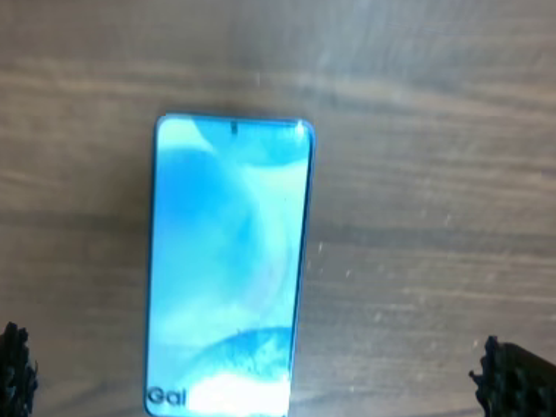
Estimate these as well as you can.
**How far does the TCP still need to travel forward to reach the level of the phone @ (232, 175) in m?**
0.133 meters or so.

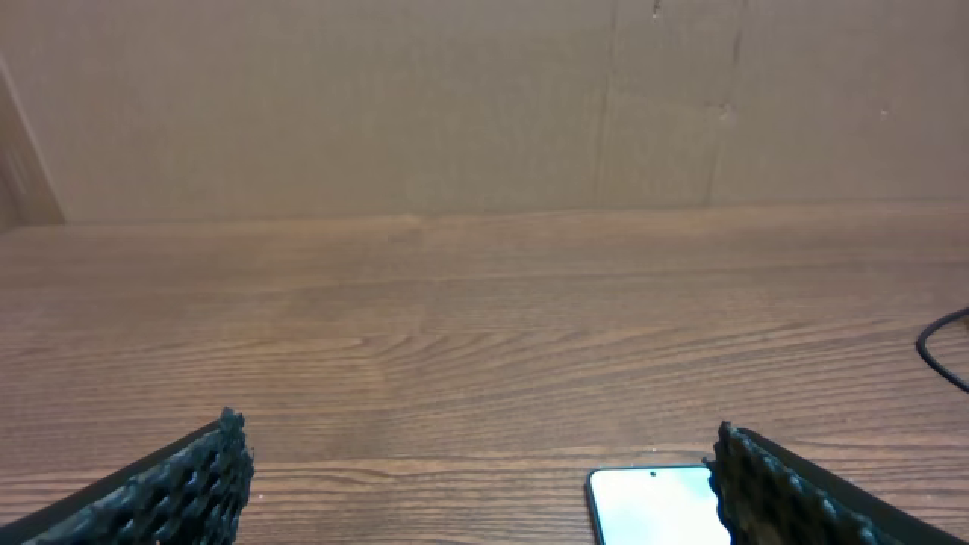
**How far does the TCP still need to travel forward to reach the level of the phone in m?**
0.115 meters or so.

